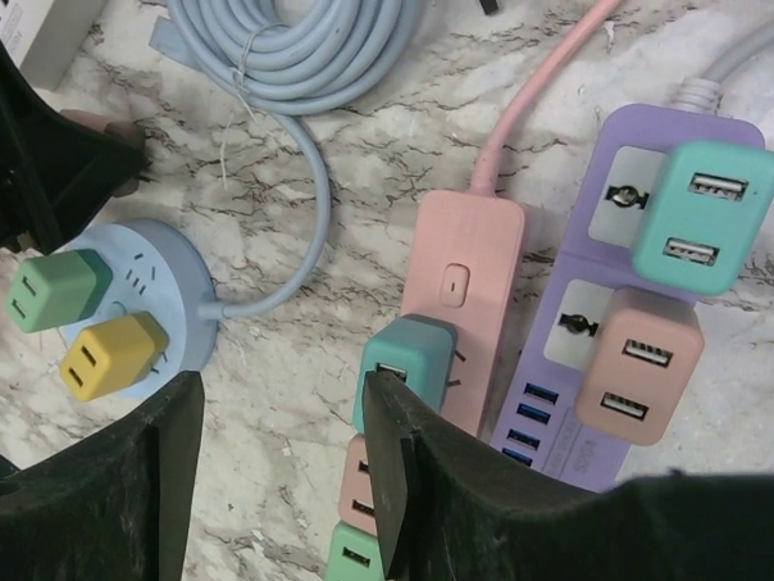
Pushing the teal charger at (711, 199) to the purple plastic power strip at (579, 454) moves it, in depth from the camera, farther
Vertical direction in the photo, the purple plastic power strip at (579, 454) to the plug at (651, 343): up.
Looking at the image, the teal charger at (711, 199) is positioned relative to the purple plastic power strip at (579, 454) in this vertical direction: up.
